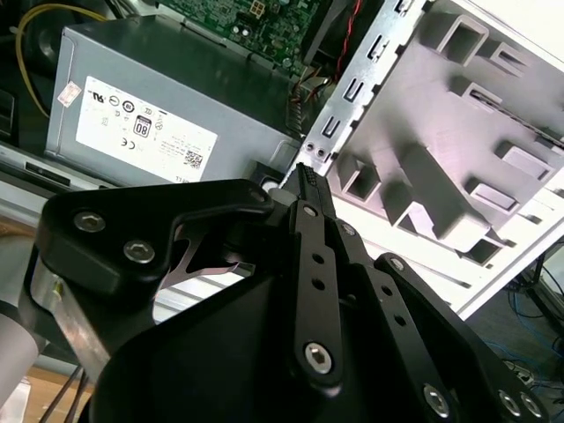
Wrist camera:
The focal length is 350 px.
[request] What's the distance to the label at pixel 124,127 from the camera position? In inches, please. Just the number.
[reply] 8.1
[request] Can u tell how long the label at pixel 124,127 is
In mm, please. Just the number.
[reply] 77
